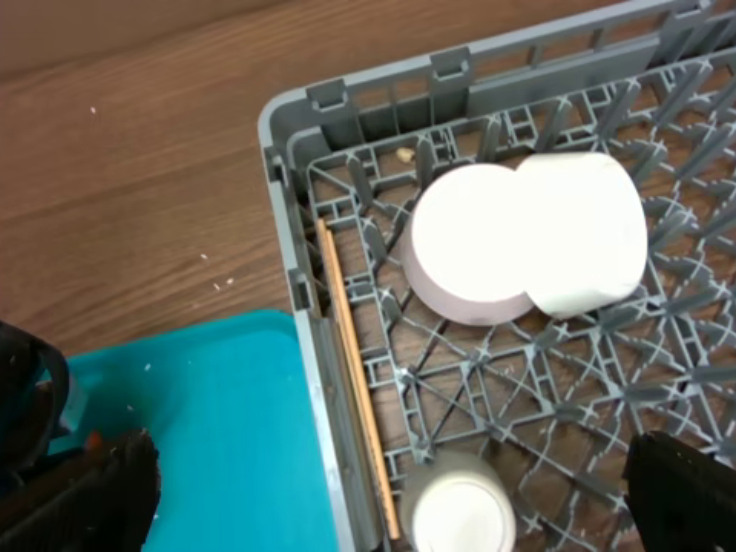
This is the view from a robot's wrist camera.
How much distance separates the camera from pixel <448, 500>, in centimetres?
27.4
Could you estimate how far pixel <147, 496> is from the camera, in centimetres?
9.5
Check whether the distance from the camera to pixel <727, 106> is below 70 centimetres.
Yep
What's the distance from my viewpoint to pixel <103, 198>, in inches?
19.5
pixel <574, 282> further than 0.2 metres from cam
Yep
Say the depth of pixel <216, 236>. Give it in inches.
18.4
